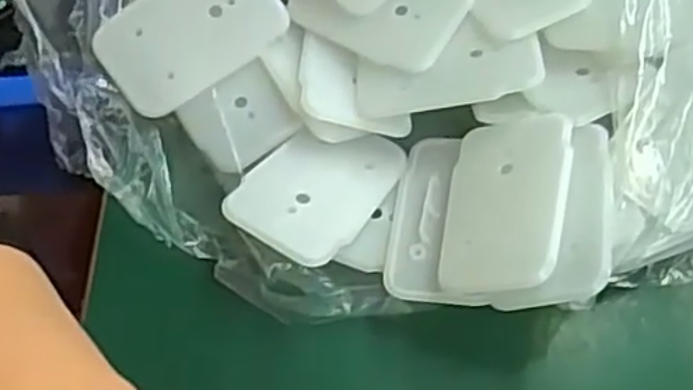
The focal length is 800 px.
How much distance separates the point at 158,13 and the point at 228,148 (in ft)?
0.195

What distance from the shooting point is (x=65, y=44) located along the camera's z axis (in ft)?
1.000

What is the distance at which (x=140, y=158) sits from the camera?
290 millimetres

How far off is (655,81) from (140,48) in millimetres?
190

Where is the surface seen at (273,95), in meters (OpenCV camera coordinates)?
(-0.028, -0.038, 0.306)

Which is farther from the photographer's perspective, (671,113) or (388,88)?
(388,88)

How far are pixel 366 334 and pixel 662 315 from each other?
109 mm

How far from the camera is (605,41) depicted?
0.919 ft

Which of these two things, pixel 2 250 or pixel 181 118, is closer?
pixel 2 250

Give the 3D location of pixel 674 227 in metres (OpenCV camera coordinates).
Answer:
(0.111, 0.011, 0.265)

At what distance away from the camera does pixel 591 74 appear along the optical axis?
28.7cm

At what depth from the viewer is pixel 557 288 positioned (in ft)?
0.799

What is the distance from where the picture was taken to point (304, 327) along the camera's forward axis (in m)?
0.292

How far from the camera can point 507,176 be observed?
27.4 centimetres

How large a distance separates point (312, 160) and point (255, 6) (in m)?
0.067

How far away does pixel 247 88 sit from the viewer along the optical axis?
0.308 meters

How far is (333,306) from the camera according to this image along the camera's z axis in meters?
0.285

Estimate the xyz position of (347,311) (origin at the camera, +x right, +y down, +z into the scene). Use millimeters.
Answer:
(1, 41, 284)

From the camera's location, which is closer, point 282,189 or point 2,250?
point 2,250

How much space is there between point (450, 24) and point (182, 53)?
10.3 cm

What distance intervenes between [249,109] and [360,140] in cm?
4.4
